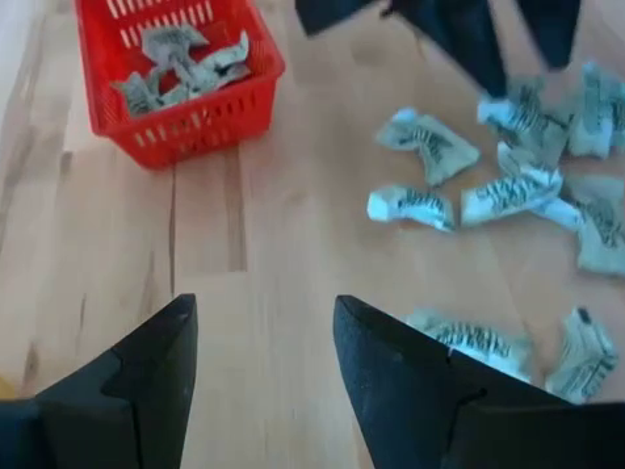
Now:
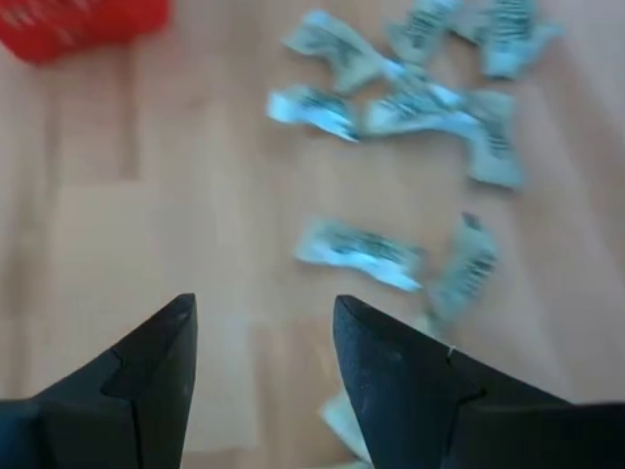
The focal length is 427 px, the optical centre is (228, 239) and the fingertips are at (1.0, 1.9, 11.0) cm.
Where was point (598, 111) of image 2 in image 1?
out of view
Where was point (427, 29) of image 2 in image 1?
[515, 117]
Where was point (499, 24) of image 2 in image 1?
[589, 106]
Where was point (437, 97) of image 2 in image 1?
[534, 180]
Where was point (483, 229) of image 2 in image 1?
[599, 324]
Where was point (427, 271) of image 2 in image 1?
[537, 365]
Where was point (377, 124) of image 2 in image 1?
[473, 212]
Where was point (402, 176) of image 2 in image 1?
[503, 265]
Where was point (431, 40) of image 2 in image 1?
[520, 127]
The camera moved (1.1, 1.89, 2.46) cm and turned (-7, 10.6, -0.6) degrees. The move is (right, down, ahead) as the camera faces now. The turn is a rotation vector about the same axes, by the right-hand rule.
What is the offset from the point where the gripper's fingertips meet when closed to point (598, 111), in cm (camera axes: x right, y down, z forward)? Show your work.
Match in image 1: out of view, so can't triangulate
Depth ≈ 22.7 cm
Right of the camera ≈ 20.0 cm
Down from the camera ≈ -7.0 cm
Offset = (right, down, depth) - fingertips = (20.0, -7.0, 22.7) - (1.0, 1.9, 11.0) = (19.0, -8.9, 11.7) cm
Would closing now pinch that exact spot? no
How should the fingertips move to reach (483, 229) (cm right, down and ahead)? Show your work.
Match in image 1: (599, 324)
Lens distortion: small
Without the rotation = (599, 324) rotated by (7, -10.6, 0.6) degrees = (474, 267)
Shift in y = 267 - 229 = 38 px
Pixels from centre = 267 - 239 = 28 px
Depth = (focal length · move down - pixels from centre · move ahead) / shift = (427 · 1.89 - 28 · 2.46) / 38 = (807.03 - 68.88) / 38 = 738.15 / 38 = 19.4 cm
Right of the camera = (x - centre x) · depth / focal length = (483 - 228) · 19.4 / 427 = 11.6 cm
Down from the camera = (y - centre y) · depth / focal length = (229 - 239) · 19.4 / 427 = -0.5 cm
Offset = (right, down, depth) - fingertips = (11.6, -0.5, 19.4) - (1.0, 1.9, 11.0) = (10.6, -2.4, 8.4) cm
Would closing now pinch that exact spot? no
